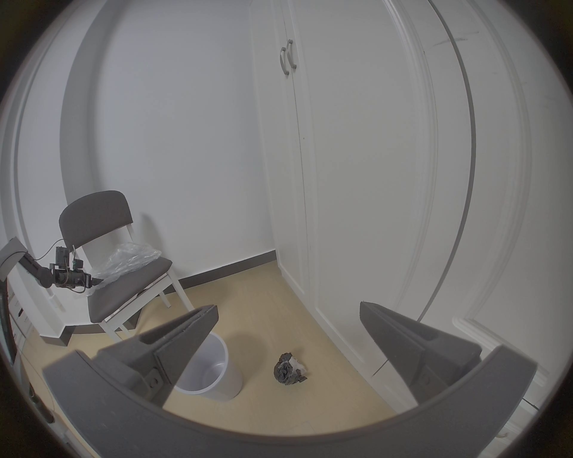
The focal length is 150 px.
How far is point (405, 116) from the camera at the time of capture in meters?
0.151

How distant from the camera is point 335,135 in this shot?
289 mm

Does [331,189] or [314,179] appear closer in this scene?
[331,189]

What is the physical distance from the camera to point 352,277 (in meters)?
0.362

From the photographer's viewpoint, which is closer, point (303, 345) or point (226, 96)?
point (303, 345)

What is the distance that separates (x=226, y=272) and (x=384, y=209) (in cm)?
110.3

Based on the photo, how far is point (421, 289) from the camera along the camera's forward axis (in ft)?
0.632

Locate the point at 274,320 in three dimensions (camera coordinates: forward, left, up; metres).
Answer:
(0.727, 0.060, -0.472)

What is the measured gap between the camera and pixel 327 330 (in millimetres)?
589

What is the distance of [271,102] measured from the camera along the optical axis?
492 mm

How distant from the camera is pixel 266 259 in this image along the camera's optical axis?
119.8 centimetres

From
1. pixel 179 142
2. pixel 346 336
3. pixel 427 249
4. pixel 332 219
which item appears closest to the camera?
pixel 427 249

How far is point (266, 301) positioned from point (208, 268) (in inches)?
19.52

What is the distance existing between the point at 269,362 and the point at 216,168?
3.445 feet

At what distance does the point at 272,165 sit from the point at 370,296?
1.989 feet

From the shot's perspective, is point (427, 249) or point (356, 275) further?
point (356, 275)

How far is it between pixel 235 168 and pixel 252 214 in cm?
32.4

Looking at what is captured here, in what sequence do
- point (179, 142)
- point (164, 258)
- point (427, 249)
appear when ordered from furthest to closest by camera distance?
point (179, 142) → point (164, 258) → point (427, 249)

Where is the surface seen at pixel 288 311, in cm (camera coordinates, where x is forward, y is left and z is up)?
(77.8, -1.2, -44.3)

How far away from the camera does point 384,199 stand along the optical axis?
0.234 meters

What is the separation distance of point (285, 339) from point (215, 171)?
3.256 ft

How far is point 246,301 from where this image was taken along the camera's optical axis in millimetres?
864

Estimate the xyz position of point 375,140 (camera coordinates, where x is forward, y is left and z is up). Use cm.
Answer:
(21.2, -15.0, 15.0)
